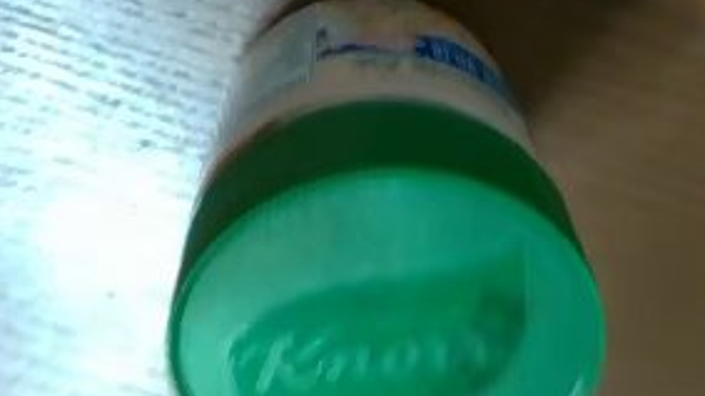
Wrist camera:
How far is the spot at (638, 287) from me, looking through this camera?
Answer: 0.220 m
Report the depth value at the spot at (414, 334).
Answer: 0.118 m
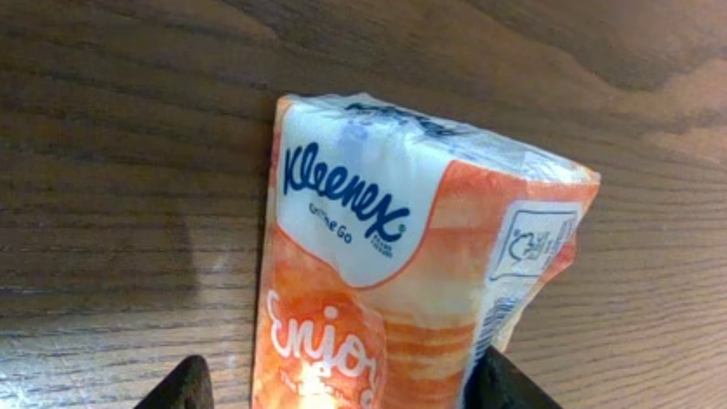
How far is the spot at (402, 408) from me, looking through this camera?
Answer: 0.084 m
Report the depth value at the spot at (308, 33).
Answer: 0.108 m
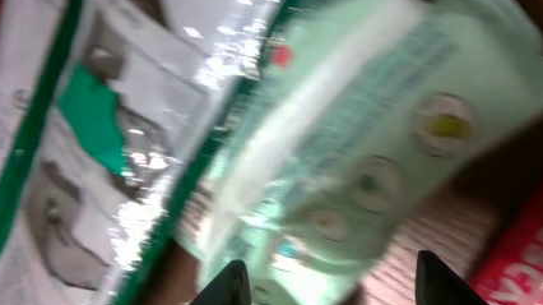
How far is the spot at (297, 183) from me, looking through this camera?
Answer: 0.097 m
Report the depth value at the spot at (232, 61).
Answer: 0.105 m
